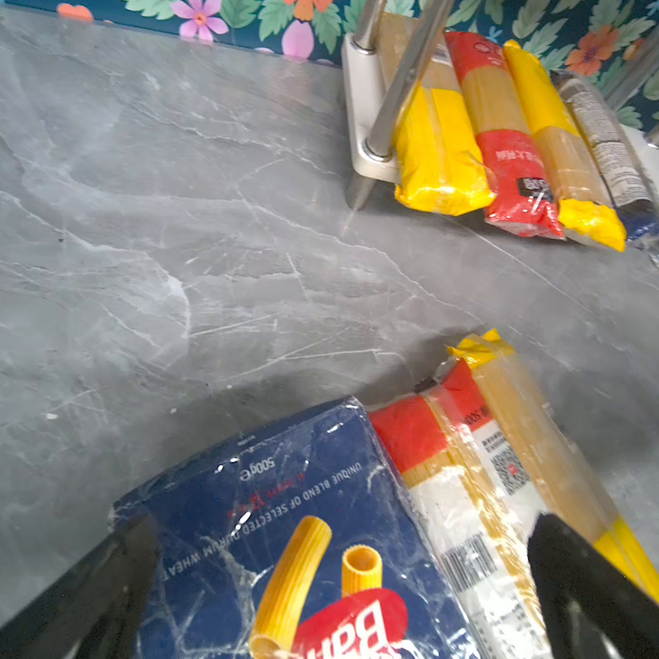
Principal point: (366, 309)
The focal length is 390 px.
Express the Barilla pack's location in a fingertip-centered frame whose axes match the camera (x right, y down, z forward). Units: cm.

(-2.6, 6.6, 9.5)

